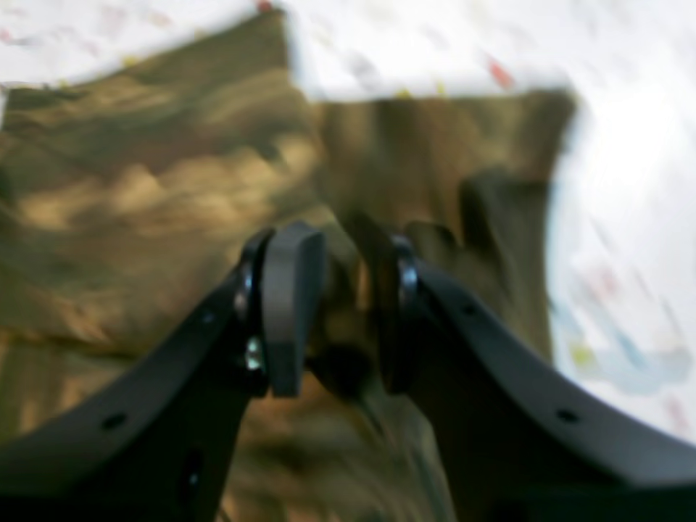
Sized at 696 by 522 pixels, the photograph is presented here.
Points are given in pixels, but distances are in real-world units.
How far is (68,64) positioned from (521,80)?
9.93 inches

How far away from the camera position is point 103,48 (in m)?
0.225

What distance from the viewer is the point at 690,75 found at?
7.45 inches

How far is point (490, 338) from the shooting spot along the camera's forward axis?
2.82 inches

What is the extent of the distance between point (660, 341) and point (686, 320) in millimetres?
14

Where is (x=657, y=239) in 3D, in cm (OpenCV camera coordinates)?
(13.9, -1.0, 18.2)

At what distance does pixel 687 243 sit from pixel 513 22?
0.438ft

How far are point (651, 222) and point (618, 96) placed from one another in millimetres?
62

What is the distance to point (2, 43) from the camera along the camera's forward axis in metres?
0.235

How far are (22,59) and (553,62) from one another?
0.301m

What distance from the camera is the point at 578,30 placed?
19.8 centimetres

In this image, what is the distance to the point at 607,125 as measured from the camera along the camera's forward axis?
19.1 centimetres

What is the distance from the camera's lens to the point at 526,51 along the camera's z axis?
0.200 meters

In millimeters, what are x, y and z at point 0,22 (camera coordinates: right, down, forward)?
(-217, -149, 237)

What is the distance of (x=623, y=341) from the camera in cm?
18.0

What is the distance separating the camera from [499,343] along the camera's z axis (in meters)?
0.070

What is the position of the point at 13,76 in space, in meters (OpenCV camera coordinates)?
(-0.203, -0.112, 0.232)
